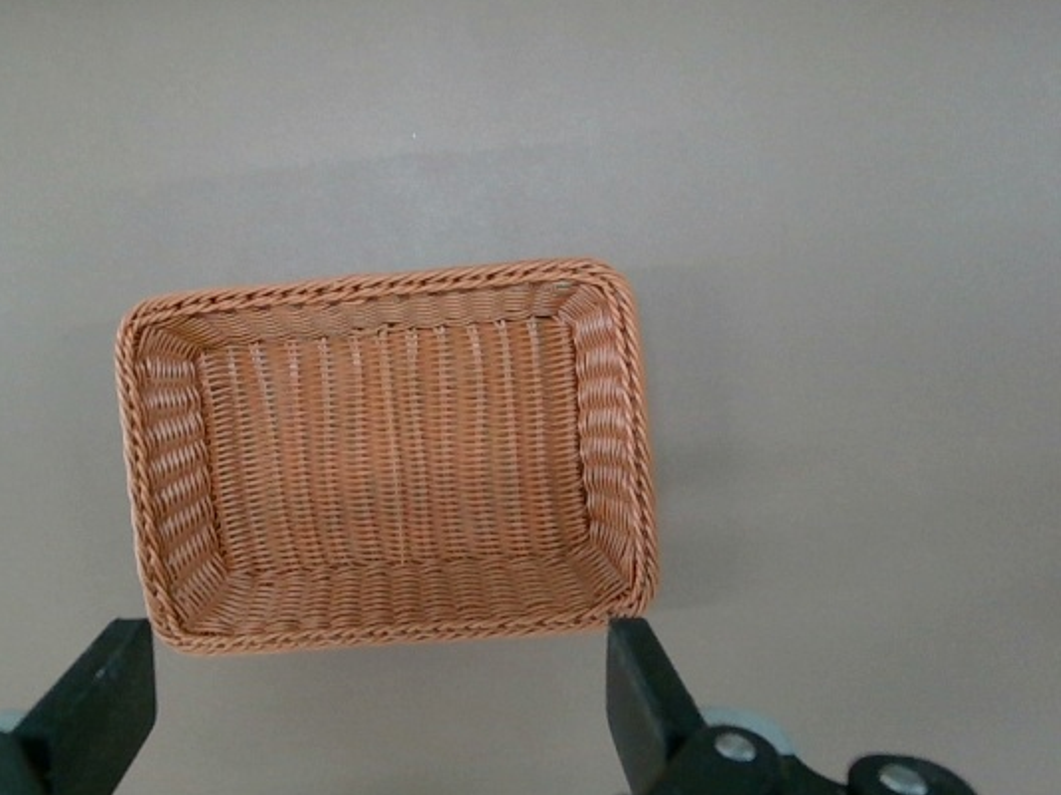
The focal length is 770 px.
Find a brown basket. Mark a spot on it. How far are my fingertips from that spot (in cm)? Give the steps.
Where the fingertips would meet: pixel (383, 635), depth ≈ 16.4 cm
Brown basket: pixel (406, 456), depth ≈ 54.7 cm
Ahead = object depth - fingertip depth = 54.7 - 16.4 = 38.3 cm
Right of the fingertips ≈ -0.7 cm
Down from the fingertips ≈ 1.7 cm
Straight-line distance = √(ahead² + right² + down²) = √(38.3² + (-0.7)² + 1.7²) = 38.3 cm
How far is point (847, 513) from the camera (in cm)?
54.8
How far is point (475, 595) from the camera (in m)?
0.513
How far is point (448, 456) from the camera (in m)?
0.546
